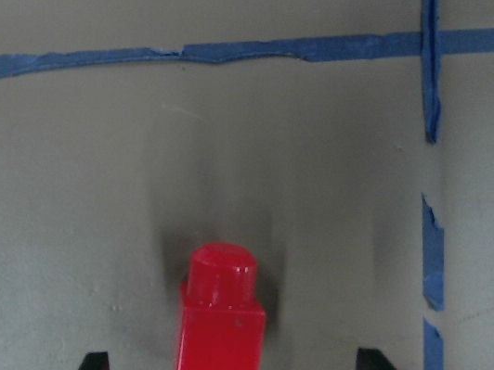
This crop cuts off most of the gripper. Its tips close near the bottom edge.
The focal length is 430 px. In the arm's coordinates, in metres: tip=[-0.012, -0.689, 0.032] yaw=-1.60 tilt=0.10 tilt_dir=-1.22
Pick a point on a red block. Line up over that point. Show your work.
Red block: pixel (222, 329)
Where the gripper would land: (230, 362)
Gap right in the image ≈ -0.003 m
Gap up in the image ≈ 0.013 m
Image right, in the arm's axes = (cos(yaw), sin(yaw)) = (cos(-1.60), sin(-1.60)) = (-0.029, -1.000)
Image up, in the arm's axes = (-sin(yaw), cos(yaw)) = (1.000, -0.029)
Move = gap right × image right + gap up × image up = -0.003 × (-0.029, -1.000) + 0.013 × (1.000, -0.029) = (0.013, 0.003) m
Goal = tip + move = (-0.012, -0.689) + (0.013, 0.003) = (0.001, -0.686) m
Length of the move = √(0.013² + 0.003²) = 0.013 m
Lined up before moving (within 0.02 m)? 0.013 < 0.02, so yes
